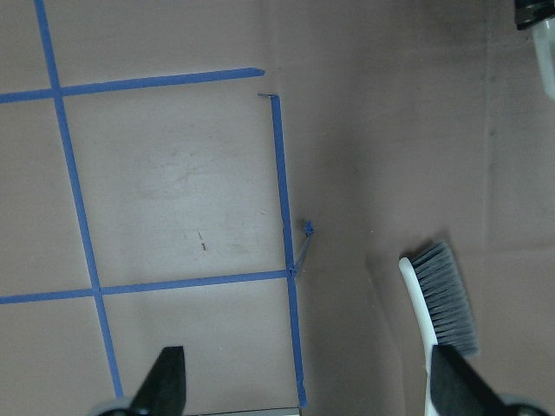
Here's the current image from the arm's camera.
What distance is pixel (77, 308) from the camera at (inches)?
19.9 inches

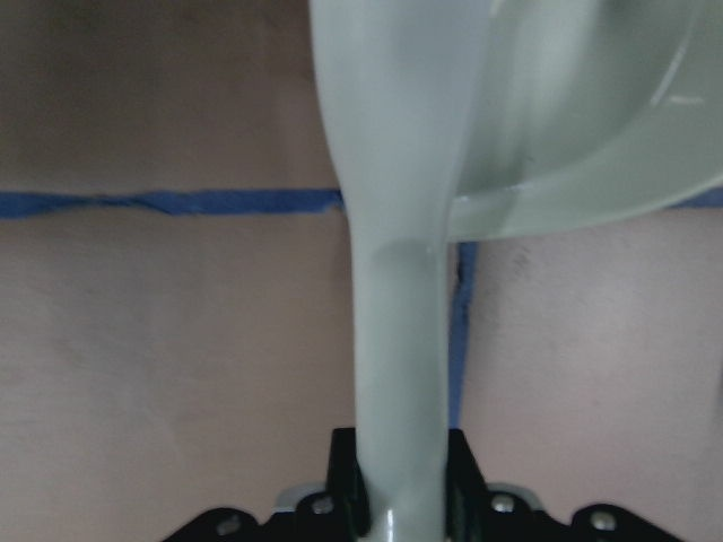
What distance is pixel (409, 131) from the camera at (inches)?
5.0 inches

